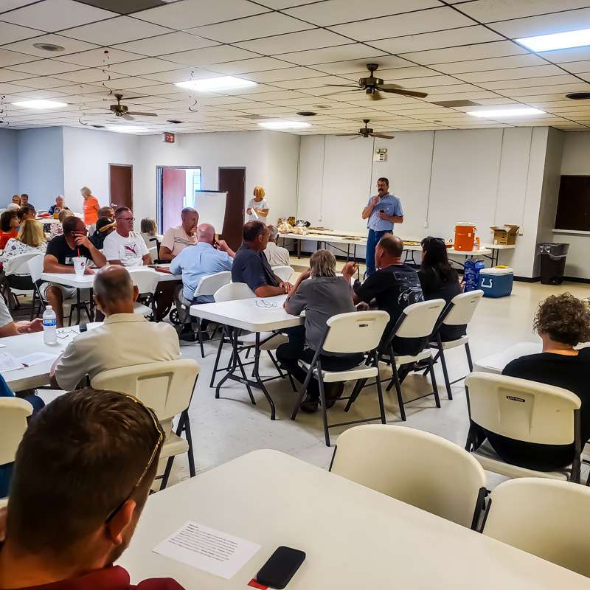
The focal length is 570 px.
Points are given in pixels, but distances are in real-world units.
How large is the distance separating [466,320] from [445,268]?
0.47 metres

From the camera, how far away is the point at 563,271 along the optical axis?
35.6 feet

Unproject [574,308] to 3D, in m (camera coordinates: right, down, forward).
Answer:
(1.25, 0.06, 2.55)

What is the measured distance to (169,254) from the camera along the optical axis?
22.3ft

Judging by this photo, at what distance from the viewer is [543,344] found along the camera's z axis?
265cm

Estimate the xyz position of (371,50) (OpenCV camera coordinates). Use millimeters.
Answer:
(696, -2229, 5195)

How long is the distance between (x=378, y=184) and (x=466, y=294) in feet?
18.8

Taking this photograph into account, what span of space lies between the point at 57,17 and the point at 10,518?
4.82m

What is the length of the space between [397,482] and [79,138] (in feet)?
46.9

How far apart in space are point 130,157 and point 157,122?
12.0ft

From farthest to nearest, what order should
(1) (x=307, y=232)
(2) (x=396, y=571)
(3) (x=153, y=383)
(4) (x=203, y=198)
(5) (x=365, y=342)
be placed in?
(1) (x=307, y=232) → (4) (x=203, y=198) → (5) (x=365, y=342) → (3) (x=153, y=383) → (2) (x=396, y=571)

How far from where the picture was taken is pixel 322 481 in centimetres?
167

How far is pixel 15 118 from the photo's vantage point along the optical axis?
12.4 m

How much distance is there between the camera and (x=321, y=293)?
3.90 m

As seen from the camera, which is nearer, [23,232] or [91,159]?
[23,232]

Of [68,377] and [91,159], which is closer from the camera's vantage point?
[68,377]

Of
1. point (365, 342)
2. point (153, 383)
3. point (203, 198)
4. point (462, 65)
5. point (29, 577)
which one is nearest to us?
point (29, 577)

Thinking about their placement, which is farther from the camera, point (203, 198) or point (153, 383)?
point (203, 198)

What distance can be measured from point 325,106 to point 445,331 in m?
5.09

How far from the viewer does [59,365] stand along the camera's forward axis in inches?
99.2

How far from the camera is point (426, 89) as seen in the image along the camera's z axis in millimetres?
7012

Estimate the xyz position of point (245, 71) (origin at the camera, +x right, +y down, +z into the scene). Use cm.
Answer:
(-56, -250, 636)

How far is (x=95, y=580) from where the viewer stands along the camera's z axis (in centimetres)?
83
